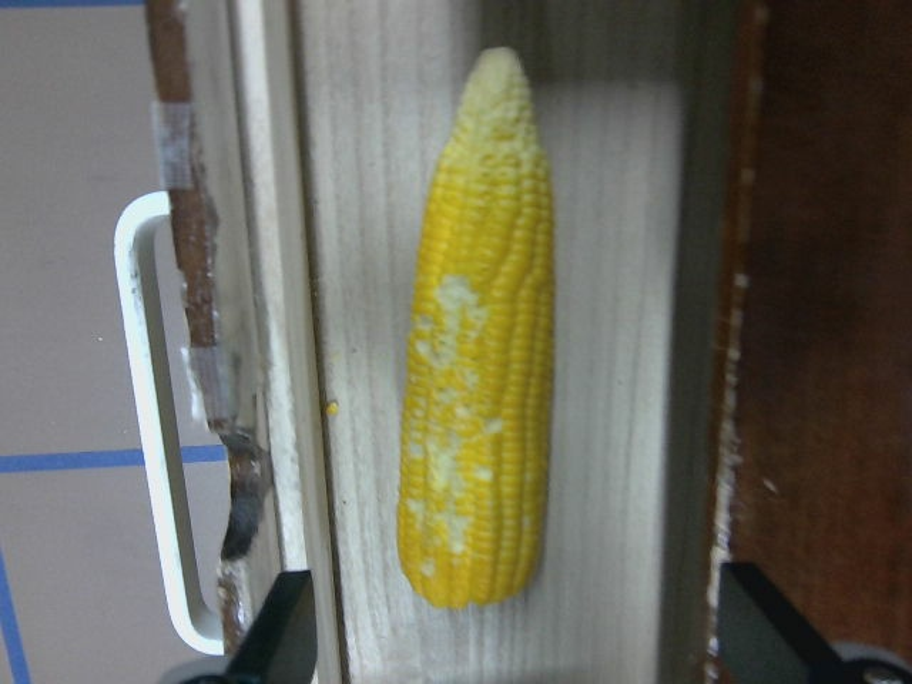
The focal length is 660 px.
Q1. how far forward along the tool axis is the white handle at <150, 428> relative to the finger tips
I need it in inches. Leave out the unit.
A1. 2.9

